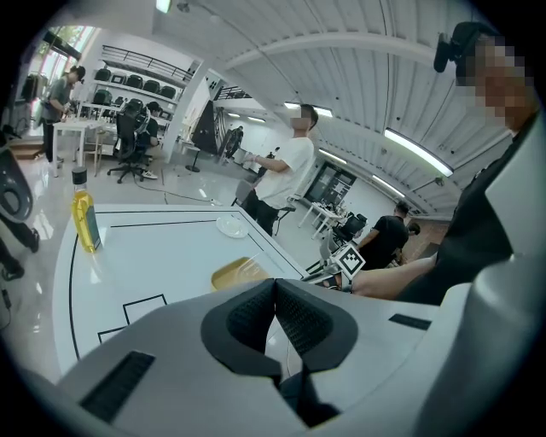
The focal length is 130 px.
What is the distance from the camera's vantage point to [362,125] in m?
2.29

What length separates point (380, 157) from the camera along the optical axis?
3.02 m

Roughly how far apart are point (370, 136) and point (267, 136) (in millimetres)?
3684

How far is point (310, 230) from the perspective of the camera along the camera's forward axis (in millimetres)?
3982

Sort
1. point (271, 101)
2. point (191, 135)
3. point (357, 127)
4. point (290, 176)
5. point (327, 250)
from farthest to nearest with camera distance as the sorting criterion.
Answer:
point (191, 135) → point (271, 101) → point (357, 127) → point (327, 250) → point (290, 176)

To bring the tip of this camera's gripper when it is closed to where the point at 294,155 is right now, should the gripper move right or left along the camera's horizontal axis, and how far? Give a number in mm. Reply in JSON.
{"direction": "right", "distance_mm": 165}

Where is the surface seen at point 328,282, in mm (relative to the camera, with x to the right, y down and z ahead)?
(133, 158, 283)

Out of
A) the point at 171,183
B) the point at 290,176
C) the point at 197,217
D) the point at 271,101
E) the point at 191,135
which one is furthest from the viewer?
the point at 191,135

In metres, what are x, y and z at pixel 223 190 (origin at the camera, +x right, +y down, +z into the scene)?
(-1.267, -0.674, 3.070)

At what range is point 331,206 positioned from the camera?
13.921 feet

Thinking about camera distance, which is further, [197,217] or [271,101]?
[271,101]

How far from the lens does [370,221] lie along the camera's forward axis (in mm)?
4739

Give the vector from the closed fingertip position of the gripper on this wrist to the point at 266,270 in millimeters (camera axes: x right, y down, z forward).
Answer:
(-36, 156, 380)

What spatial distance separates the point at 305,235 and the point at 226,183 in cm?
275.2

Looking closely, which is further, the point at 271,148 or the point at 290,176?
the point at 271,148

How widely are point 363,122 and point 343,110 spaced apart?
53.6cm

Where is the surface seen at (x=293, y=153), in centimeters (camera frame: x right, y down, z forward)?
(16.0, -53.5, 99.7)

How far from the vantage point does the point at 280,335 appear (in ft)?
0.99

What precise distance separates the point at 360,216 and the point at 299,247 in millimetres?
2400

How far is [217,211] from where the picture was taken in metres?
0.64

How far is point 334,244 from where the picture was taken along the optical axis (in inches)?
70.08

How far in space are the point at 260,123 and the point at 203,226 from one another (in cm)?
576.9

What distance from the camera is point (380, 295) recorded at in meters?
0.24

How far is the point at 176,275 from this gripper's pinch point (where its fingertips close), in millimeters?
348

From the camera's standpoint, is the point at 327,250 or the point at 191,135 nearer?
the point at 327,250

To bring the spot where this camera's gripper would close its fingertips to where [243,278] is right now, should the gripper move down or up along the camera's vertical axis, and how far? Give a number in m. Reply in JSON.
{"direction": "down", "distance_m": 0.152}

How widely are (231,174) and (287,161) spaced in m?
3.96
